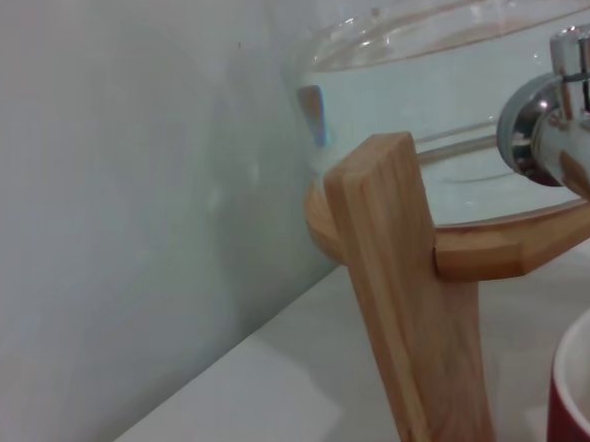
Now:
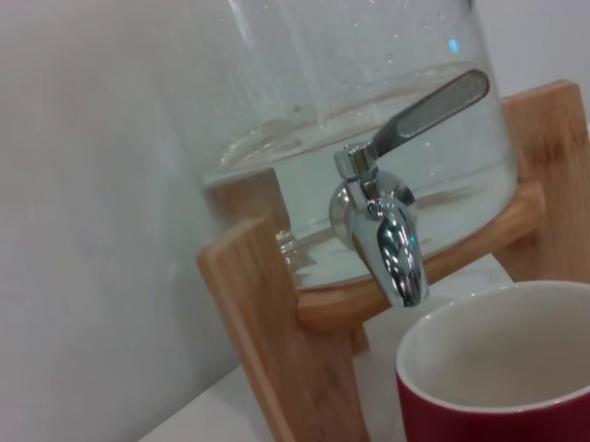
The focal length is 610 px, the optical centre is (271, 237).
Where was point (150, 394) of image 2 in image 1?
[188, 338]
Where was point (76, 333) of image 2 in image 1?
[110, 266]
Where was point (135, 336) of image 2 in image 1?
[175, 272]
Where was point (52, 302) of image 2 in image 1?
[83, 229]
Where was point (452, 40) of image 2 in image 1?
out of view
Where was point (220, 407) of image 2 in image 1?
[270, 355]
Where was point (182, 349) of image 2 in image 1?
[224, 288]
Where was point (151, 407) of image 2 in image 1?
[189, 352]
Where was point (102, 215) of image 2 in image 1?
[142, 127]
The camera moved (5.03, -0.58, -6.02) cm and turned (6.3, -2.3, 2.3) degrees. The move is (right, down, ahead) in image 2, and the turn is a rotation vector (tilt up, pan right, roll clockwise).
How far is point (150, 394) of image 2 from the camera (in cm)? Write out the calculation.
In image 1: (188, 338)
Lens distortion: small
Without the rotation = (188, 338) rotated by (-6.3, 2.3, -2.3) degrees = (217, 411)
Parallax in x = 217 - 150 = 67 px
Pixels from centre = 217 - 271 = -54 px
Depth = (focal length · move right - pixels from centre · move ahead) / parallax = (610 · 5.03 - (-54) · (-6.02)) / 67 = (3068.3 - 325.08) / 67 = 2743.22 / 67 = 40.9 cm
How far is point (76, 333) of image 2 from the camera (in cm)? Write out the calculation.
In image 1: (110, 266)
Lens distortion: small
Without the rotation = (110, 266) rotated by (-6.3, 2.3, -2.3) degrees = (137, 339)
Parallax in x = 137 - 76 = 61 px
Pixels from centre = 137 - 271 = -134 px
Depth = (focal length · move right - pixels from centre · move ahead) / parallax = (610 · 5.03 - (-134) · (-6.02)) / 61 = (3068.3 - 806.68) / 61 = 2261.62 / 61 = 37.1 cm
